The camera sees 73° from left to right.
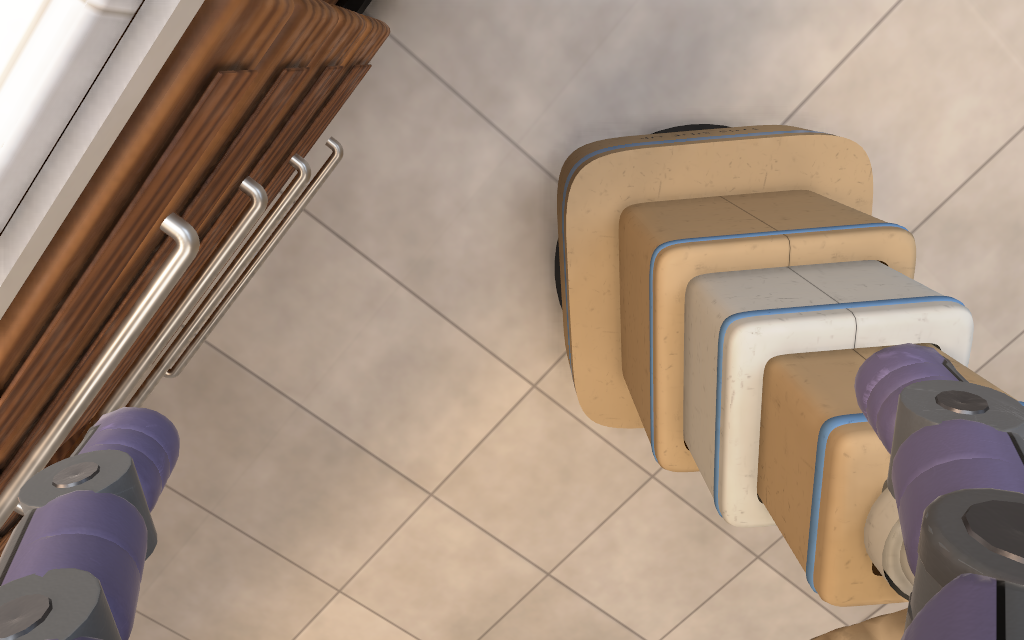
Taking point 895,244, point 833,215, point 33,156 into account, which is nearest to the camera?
point 33,156

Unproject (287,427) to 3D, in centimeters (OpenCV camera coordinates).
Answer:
(-47.9, 22.9, 146.5)

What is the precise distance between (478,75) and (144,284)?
721mm

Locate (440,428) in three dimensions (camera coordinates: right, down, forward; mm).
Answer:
(-154, 233, 1476)

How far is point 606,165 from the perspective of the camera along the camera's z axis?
3.575 feet

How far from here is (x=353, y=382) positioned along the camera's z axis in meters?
1.432

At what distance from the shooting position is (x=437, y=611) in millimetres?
1654

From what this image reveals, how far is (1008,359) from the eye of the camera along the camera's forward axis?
1451 mm

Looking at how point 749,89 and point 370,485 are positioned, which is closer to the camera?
point 749,89

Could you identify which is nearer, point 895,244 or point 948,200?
point 895,244

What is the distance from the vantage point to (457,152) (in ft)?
4.168

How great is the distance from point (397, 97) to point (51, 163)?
87.2 cm

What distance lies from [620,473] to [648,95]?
2.626ft

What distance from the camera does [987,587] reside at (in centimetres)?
7.1

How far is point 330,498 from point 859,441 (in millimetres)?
1228

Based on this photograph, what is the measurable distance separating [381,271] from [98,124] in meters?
0.936

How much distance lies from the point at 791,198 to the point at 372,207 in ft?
2.420

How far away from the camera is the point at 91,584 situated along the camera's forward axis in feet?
0.278

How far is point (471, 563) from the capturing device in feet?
5.267

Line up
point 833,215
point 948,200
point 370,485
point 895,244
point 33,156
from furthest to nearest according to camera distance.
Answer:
1. point 370,485
2. point 948,200
3. point 833,215
4. point 895,244
5. point 33,156

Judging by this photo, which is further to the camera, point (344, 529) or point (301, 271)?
point (344, 529)

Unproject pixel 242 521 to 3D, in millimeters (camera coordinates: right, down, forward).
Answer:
(-608, 454, 1548)

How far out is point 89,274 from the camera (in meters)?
0.526
